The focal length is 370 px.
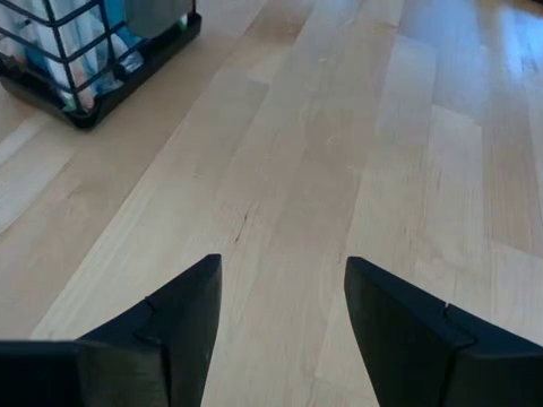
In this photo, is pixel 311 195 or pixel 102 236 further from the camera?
pixel 311 195

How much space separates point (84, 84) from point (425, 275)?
0.822 ft

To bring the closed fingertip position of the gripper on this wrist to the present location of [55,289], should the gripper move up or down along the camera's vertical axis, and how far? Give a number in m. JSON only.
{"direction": "down", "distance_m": 0.026}

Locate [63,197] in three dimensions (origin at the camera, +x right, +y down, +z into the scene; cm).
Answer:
(-12.8, -0.4, 21.7)

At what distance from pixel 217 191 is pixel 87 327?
111 millimetres

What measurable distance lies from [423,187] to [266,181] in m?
0.121

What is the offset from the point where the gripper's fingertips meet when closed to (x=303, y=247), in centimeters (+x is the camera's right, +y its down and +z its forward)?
(1.7, 0.7, 12.2)

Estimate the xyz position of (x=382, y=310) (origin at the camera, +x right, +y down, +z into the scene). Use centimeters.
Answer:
(2.5, 2.4, 8.3)

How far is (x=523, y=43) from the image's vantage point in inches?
17.53

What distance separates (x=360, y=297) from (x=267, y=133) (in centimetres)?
20.2

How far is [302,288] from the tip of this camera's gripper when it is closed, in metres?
0.112

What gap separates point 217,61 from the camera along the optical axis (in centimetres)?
31.8

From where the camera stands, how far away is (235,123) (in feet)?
0.919

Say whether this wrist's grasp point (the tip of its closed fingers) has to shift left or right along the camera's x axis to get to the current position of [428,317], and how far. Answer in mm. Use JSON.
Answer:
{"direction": "right", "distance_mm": 26}

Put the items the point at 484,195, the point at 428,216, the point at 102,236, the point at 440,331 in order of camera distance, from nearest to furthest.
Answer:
the point at 440,331, the point at 102,236, the point at 428,216, the point at 484,195

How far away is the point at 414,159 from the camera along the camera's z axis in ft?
0.975

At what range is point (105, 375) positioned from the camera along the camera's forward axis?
0.038 m

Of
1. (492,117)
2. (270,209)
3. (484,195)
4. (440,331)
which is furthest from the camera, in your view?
(492,117)

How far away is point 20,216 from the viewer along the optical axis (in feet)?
0.669

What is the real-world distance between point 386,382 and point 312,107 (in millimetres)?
255

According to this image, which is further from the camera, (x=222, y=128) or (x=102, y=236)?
(x=222, y=128)

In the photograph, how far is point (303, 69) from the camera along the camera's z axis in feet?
1.098

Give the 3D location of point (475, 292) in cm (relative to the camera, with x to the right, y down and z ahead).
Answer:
(13.0, 5.7, 24.0)

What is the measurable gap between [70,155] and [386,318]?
8.93 inches

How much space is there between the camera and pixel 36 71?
0.777 feet

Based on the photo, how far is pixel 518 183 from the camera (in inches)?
12.07
